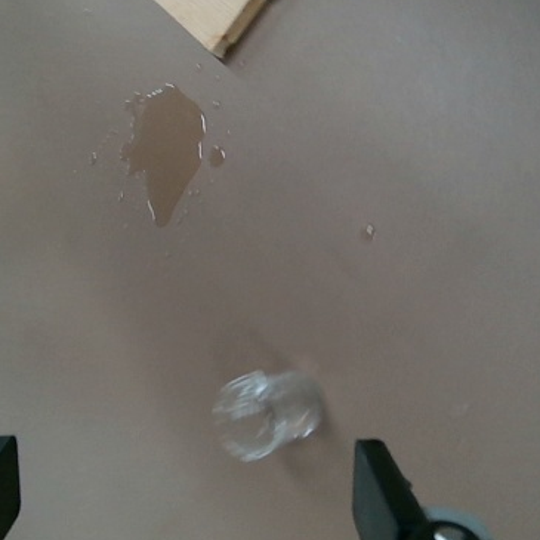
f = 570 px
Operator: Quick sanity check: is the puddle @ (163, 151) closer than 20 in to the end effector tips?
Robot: Yes.
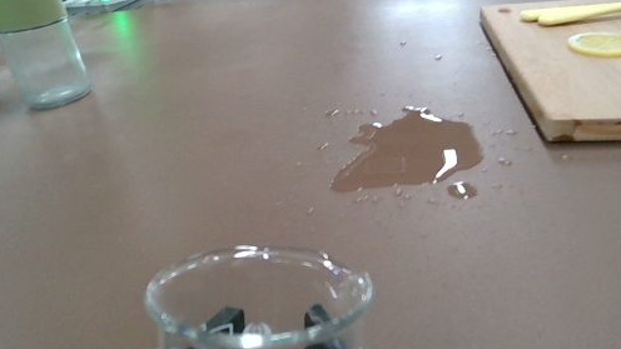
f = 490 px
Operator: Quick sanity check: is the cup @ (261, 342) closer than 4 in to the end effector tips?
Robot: Yes.
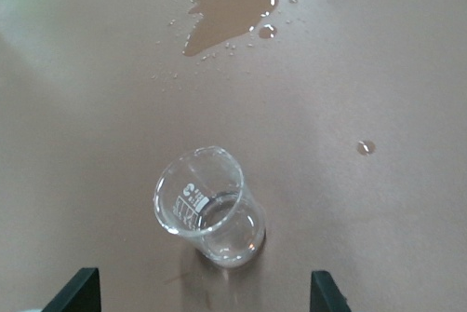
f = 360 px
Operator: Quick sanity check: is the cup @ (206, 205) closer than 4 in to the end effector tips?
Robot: Yes.
